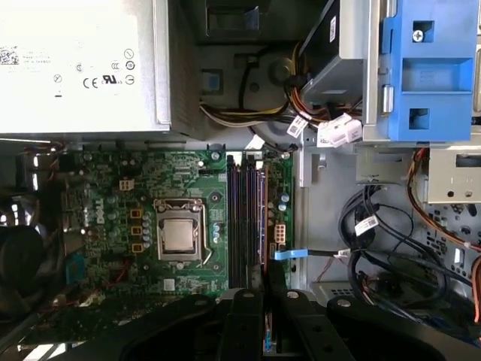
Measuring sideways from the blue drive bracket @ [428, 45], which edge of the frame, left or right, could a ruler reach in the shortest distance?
right

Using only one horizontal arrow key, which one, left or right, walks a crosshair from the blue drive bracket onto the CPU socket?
left

